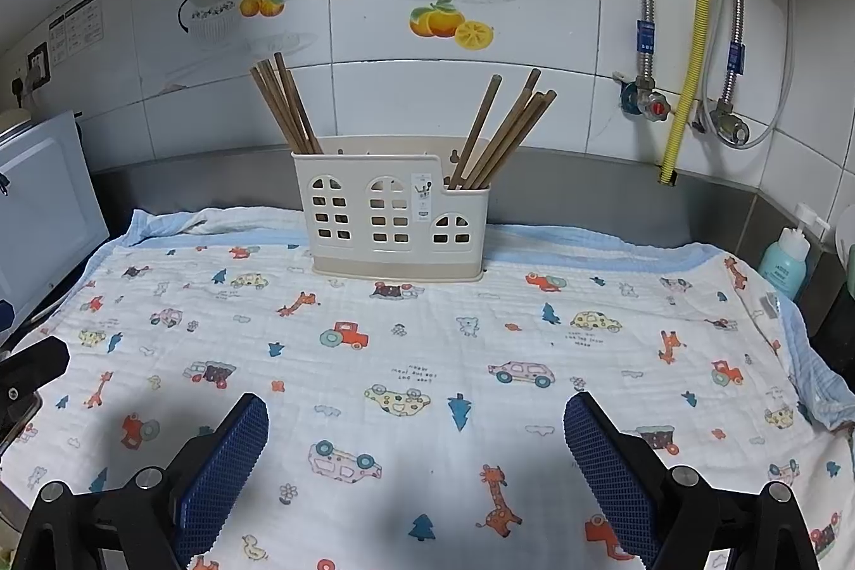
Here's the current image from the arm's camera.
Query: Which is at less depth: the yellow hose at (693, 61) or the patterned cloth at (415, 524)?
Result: patterned cloth
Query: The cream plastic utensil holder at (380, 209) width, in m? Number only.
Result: 0.189
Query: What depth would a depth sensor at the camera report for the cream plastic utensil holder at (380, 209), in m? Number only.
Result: 0.376
